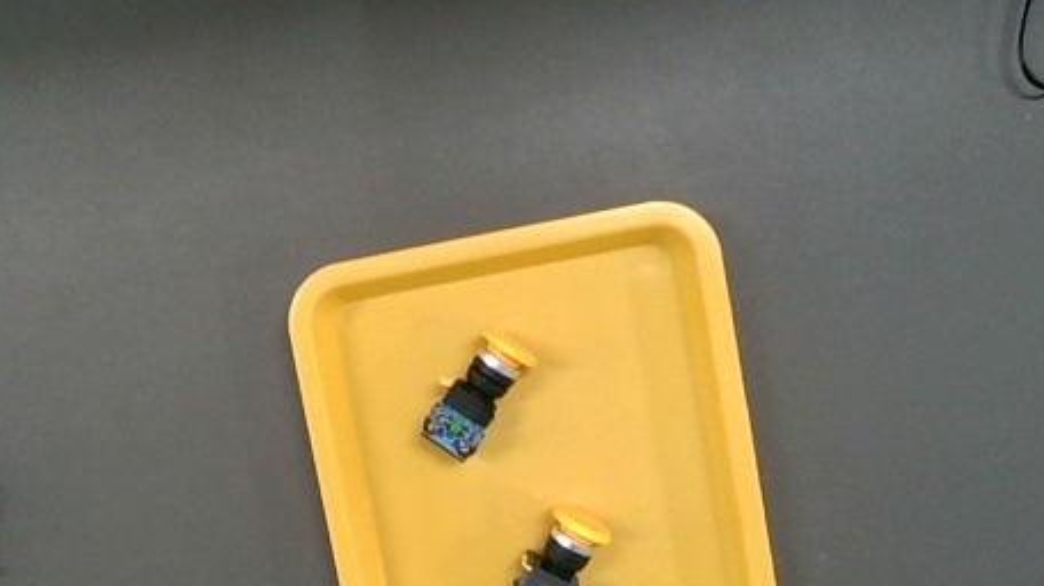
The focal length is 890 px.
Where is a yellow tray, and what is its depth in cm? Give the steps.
Location: (626, 429)
Endpoints: (331, 531), (755, 459)
Span in the image = sqrt((755 - 331)**2 + (531 - 459)**2) = 430 px
True span ~ 26.6 cm
Distance from the camera = focal length * true span / span in the image = 890 * 26.6 / 430 = 55.1 cm
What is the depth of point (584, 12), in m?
0.549
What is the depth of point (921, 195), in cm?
53.4
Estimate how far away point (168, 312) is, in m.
0.597
